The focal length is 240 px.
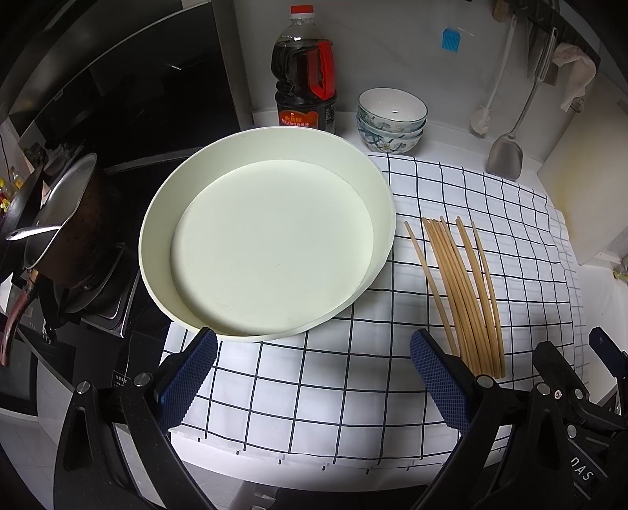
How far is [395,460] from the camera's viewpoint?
17.9 cm

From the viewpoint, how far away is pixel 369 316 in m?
0.262

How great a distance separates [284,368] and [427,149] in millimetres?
460

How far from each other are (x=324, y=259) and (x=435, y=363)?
19.6 centimetres

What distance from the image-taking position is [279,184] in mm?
322

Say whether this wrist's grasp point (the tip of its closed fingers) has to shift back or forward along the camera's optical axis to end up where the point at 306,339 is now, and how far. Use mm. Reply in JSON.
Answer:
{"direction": "forward", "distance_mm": 120}

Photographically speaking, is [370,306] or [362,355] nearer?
[362,355]

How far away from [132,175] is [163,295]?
0.402 meters

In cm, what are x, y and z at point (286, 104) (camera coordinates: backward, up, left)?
(-31.1, 24.1, 4.2)

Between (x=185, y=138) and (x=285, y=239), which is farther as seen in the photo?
(x=185, y=138)

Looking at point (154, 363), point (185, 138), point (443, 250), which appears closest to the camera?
point (154, 363)

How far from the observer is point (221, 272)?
264 mm

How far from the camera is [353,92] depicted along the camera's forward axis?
367 millimetres

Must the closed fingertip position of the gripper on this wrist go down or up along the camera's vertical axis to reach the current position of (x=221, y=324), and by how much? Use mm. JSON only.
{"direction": "down", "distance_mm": 31}

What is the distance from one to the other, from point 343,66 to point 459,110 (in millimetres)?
247

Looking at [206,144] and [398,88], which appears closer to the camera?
[398,88]

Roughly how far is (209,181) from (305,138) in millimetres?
157

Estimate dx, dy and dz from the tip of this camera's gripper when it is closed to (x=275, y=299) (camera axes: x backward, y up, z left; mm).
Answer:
(-118, -5, 41)

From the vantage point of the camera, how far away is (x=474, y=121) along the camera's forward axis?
1.150 ft

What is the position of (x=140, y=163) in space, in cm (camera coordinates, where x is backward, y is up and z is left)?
(-42.0, 23.2, 40.7)

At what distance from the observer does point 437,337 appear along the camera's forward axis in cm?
24.8

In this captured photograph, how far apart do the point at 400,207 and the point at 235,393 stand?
32.5 centimetres

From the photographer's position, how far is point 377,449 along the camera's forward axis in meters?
0.187

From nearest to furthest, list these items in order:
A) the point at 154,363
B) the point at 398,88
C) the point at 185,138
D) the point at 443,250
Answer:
the point at 154,363 → the point at 443,250 → the point at 398,88 → the point at 185,138

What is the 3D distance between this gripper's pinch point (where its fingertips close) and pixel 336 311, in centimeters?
5.6

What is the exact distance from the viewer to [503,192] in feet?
1.107

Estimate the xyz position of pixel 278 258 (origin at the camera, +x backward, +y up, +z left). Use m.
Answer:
(-0.271, 0.005, 0.040)
